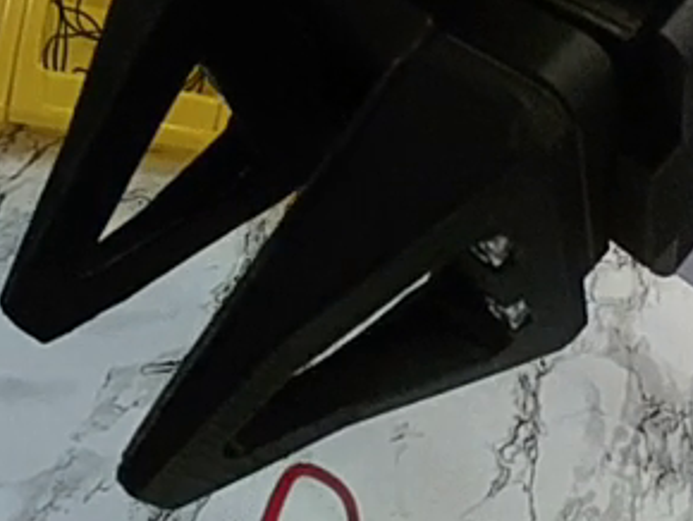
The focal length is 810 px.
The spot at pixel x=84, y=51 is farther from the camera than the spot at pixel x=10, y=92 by 10 cm.
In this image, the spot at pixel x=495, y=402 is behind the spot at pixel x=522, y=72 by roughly 30 cm.
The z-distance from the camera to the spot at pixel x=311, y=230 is 10 cm.
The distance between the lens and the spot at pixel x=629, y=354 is 45 cm.
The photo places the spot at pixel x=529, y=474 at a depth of 36 cm.
